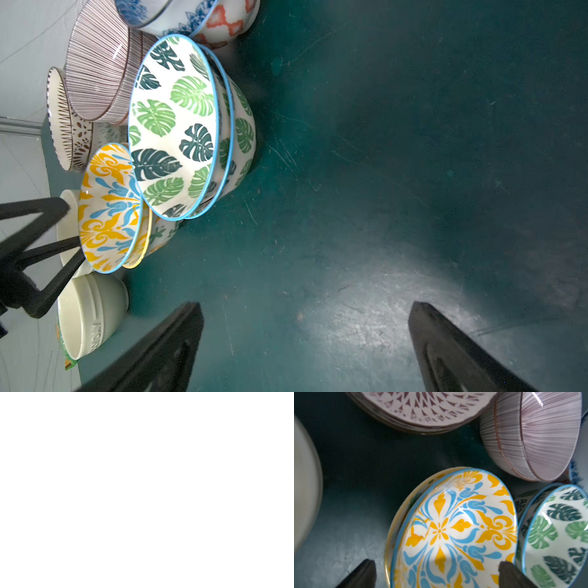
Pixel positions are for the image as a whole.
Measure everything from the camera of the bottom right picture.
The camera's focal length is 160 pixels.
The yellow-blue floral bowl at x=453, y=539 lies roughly 7.3 centimetres from the fingertips.
